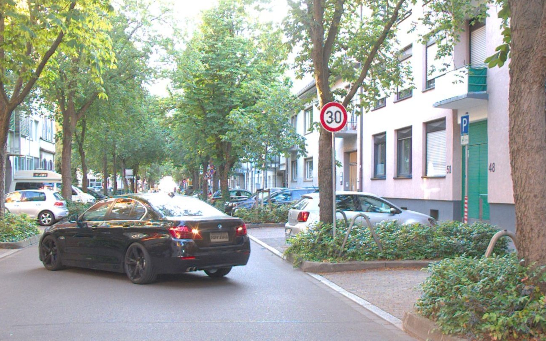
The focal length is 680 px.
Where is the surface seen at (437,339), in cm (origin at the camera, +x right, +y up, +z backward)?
(165, -162, -685)

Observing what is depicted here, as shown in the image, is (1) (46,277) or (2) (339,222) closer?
(1) (46,277)

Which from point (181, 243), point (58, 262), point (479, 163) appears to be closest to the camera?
point (181, 243)

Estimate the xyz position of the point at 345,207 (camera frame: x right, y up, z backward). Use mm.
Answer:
(1767, -850, -16602)

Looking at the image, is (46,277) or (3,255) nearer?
(46,277)

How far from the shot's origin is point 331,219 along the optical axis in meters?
14.5

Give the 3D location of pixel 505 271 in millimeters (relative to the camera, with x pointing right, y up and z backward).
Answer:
(2342, -972, -6889)

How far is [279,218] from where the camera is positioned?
2753 cm

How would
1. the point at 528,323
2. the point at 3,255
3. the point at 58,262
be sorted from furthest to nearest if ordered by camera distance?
1. the point at 3,255
2. the point at 58,262
3. the point at 528,323

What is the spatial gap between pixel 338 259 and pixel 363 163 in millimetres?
19775

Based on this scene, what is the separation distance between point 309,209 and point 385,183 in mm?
13627

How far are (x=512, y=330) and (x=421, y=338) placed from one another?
1218mm

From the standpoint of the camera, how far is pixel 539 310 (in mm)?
6019

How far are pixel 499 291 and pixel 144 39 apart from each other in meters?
26.1

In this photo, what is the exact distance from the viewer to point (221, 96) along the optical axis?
1547 inches

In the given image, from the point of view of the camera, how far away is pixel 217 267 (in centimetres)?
1105

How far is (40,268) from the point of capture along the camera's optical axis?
13.6 metres

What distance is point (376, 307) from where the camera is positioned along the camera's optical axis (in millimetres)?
9116

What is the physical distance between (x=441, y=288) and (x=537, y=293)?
1.09 meters

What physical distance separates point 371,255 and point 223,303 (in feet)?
16.8

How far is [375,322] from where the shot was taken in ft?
26.7

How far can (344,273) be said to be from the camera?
12.7m
